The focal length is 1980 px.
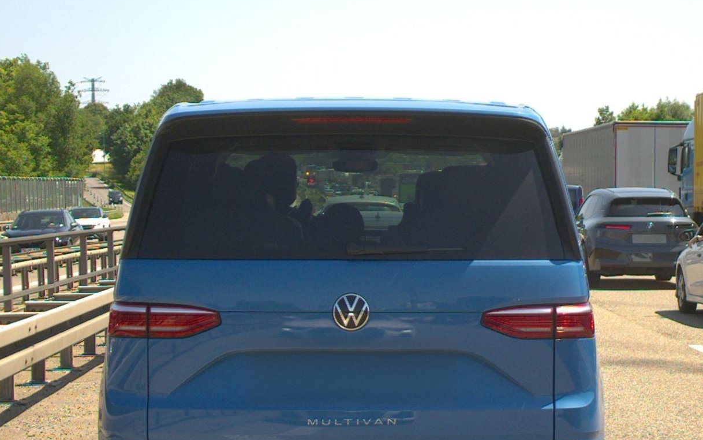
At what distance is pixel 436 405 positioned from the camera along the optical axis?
276 inches

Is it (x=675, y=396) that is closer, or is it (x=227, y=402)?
(x=227, y=402)

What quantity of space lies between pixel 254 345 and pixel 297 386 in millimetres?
212

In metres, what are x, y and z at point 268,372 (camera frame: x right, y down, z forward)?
(-0.29, 0.54, 7.02)

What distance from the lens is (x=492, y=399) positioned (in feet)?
23.0

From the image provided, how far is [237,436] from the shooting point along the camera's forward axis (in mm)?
6977

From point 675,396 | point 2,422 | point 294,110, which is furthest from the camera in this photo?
point 675,396

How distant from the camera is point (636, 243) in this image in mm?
32586

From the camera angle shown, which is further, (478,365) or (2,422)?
(2,422)

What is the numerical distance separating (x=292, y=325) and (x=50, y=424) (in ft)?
18.9

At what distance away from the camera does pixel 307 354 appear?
6.96 m

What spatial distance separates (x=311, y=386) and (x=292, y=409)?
103mm

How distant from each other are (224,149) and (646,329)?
1588cm

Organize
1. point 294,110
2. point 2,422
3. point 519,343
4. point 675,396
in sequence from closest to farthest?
1. point 519,343
2. point 294,110
3. point 2,422
4. point 675,396

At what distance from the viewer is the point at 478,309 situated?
22.9ft

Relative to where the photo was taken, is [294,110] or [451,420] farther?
[294,110]

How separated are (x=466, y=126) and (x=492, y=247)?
0.44 meters

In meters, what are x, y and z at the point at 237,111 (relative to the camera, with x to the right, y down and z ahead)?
(-0.44, -0.41, 7.61)

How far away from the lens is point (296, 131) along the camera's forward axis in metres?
7.05

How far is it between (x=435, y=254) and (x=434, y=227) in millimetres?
119

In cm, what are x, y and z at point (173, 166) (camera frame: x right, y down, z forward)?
(-64, -19, 712)

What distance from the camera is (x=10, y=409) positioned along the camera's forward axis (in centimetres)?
1315

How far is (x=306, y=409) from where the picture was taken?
6971 mm
